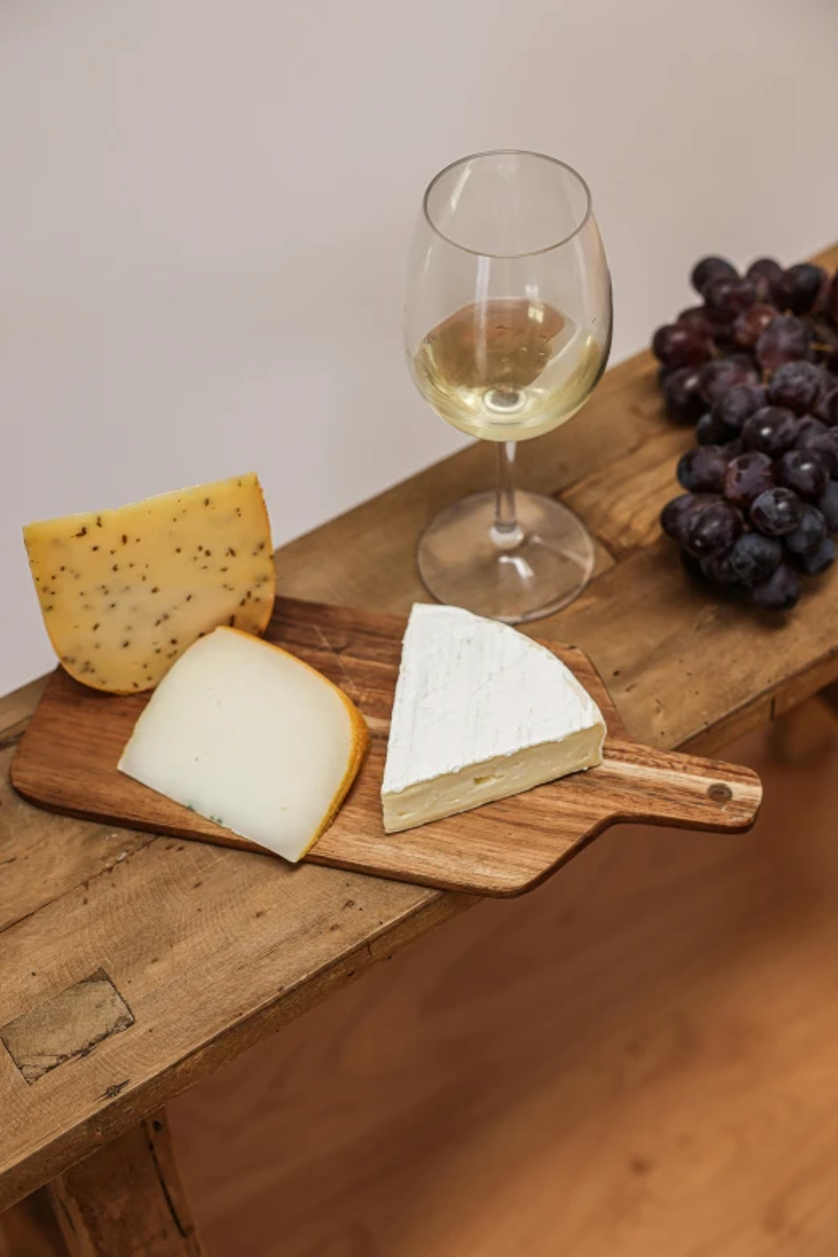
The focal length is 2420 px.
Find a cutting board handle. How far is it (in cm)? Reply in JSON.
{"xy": [678, 789], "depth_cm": 96.5}
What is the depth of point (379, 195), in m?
1.433
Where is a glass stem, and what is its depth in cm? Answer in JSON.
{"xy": [506, 500], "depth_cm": 106.6}
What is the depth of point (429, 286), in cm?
97.5
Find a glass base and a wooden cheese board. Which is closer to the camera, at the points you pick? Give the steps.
Glass base: at (506, 559), depth ≈ 108.0 cm
Wooden cheese board: at (358, 830), depth ≈ 96.4 cm
Comparison: 96.4 < 108.0
Answer: wooden cheese board
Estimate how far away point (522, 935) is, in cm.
128.9
